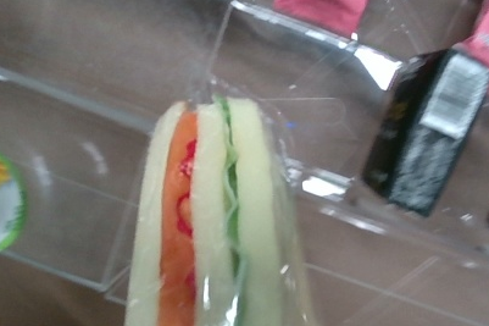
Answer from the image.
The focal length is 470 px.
Drag the small black box located at (x=440, y=89) horizontally toward the nearest side edge of the frame. Which of its sides is at the back, left or right?

left

The small black box located at (x=440, y=89) should sit in the middle of the final image. Trimming is not allowed, only adding canvas: which side, right or left?

right

